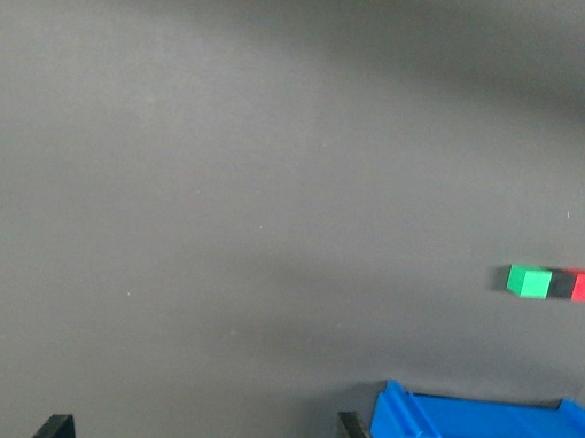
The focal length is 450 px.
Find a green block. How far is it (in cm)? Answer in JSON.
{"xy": [528, 281], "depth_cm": 59.8}
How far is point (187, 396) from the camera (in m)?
0.682
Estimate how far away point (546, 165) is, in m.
0.581
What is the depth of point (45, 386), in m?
0.684
